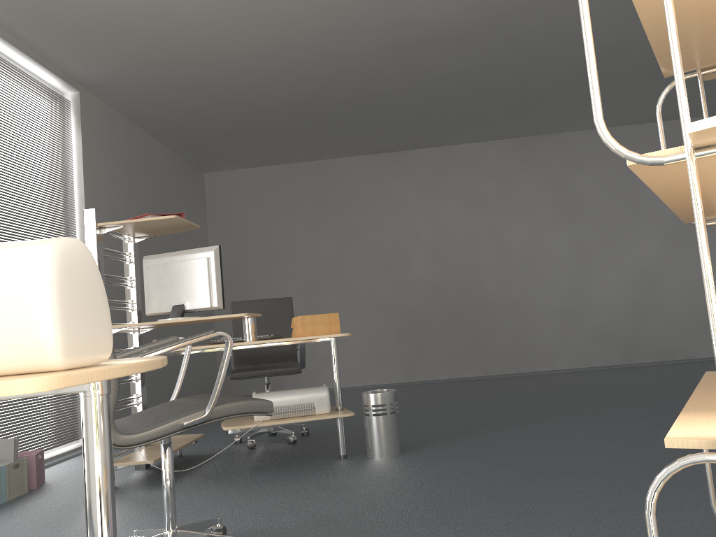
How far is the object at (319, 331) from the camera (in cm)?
359.0
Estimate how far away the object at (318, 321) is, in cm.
359.5
